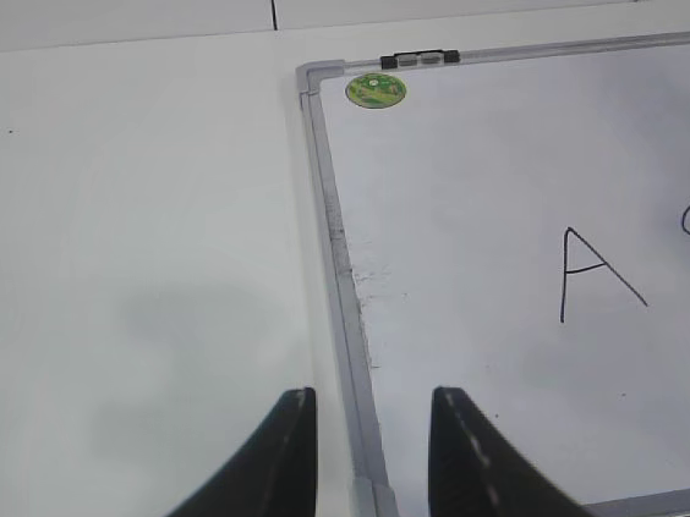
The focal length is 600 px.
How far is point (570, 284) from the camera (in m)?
0.399
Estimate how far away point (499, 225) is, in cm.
43.4
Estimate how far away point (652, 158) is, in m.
0.478
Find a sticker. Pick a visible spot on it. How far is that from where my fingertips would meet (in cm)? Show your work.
Where the fingertips would meet: at (373, 431), depth ≈ 12.0 cm
Sticker: at (374, 91), depth ≈ 54.2 cm
Forward = object depth - fingertip depth = 54.2 - 12.0 = 42.2 cm
Right of the fingertips ≈ 0.9 cm
Down from the fingertips ≈ -19.6 cm
Total distance = sqrt(forward^2 + right^2 + down^2) = sqrt(42.2^2 + 0.9^2 + (-19.6)^2) = 46.5 cm
